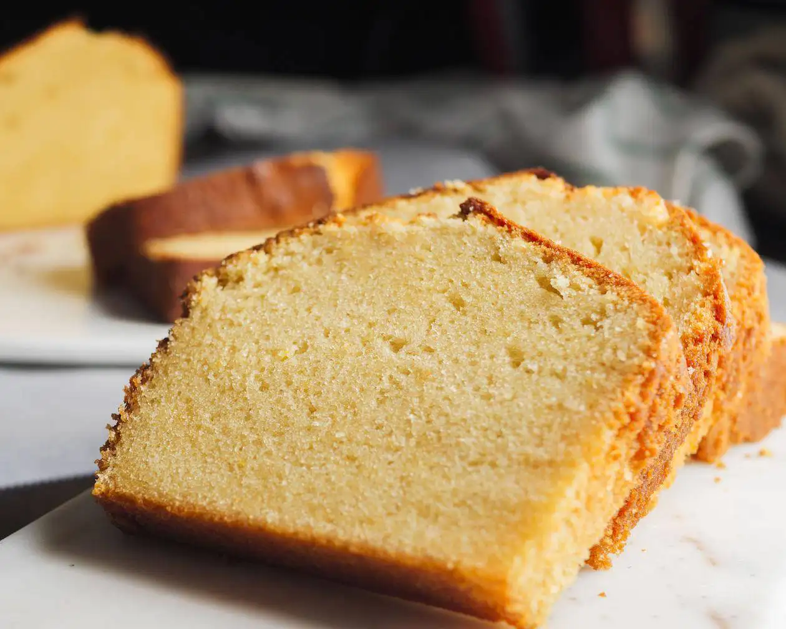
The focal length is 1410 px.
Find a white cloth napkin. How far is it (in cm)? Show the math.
Pixel: (508, 126)
Edges: (186, 91), (760, 154)
Size in the image = √((760 - 186)² + (154 - 91)²) = 577 px
True size ≈ 33.0 cm
Depth = focal length × true size / size in the image = 1410 × 33.0 / 577 = 80.6 cm
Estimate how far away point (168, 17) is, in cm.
90.0
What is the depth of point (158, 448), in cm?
36.6
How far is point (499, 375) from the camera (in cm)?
34.7
